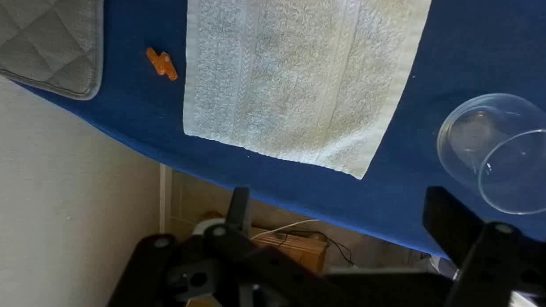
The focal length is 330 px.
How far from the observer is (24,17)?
14.20 inches

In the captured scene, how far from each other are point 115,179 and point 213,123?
95.1 cm

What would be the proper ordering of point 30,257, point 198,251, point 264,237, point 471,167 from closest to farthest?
point 198,251 < point 471,167 < point 30,257 < point 264,237

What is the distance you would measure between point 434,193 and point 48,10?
410 mm

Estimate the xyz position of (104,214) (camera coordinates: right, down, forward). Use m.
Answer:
(-0.602, 0.219, 1.175)

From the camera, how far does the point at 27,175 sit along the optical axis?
31.79 inches

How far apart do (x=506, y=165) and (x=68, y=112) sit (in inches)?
37.64

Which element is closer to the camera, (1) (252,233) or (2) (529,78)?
(2) (529,78)

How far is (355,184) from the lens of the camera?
15.33 inches

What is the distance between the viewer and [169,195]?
1642 mm

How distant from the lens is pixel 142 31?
1.161ft

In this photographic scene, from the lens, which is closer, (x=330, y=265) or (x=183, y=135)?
(x=183, y=135)

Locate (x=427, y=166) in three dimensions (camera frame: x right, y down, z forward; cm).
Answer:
(17.2, 1.4, 35.9)

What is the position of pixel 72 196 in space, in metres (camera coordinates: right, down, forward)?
(-0.599, 0.129, 0.984)

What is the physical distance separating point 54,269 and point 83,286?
212mm

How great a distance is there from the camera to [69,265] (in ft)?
3.48

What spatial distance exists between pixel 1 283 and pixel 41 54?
2.444ft

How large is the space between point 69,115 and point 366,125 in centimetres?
83.6

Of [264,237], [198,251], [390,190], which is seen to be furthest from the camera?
[264,237]

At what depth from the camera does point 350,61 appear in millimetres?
324

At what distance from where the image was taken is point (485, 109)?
0.32 metres

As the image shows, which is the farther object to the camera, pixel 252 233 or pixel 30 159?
pixel 252 233

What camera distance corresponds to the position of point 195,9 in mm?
333
